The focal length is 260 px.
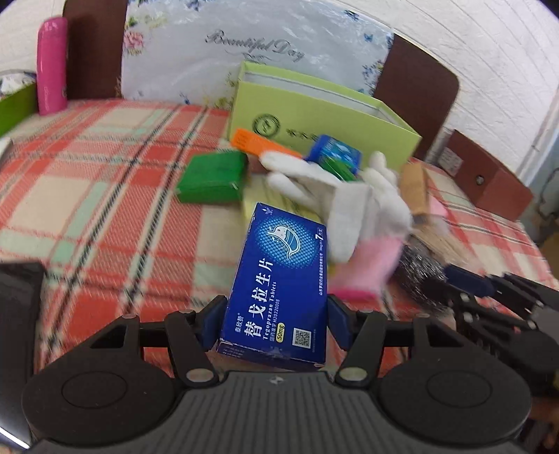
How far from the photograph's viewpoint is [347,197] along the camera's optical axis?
18.4 cm

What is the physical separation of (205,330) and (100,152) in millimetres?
274

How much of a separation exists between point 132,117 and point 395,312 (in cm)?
42.8

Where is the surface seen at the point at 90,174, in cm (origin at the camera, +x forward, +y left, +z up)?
(22.1, 19.8, 6.6)

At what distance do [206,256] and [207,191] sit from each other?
0.06 meters

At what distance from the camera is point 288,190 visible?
0.667ft

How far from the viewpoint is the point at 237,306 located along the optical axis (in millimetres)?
123

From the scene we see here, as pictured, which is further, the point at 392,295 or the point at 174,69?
the point at 174,69

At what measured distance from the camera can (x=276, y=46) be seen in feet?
1.18

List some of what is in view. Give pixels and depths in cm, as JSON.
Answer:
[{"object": "blue tablet box", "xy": [280, 279], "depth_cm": 14.0}, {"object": "orange box", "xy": [259, 141], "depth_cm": 22.1}, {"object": "green box", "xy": [213, 176], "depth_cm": 22.4}]

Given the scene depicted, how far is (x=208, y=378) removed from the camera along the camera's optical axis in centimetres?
5.9

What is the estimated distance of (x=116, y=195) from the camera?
8.44 inches

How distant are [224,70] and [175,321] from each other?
443 mm

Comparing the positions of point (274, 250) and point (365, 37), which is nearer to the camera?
point (274, 250)

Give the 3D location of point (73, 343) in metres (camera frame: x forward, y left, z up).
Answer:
(0.115, 0.126, -0.067)

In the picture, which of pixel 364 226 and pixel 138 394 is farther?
pixel 364 226

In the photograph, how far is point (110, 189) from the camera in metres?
0.22

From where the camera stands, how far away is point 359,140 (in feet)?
1.10
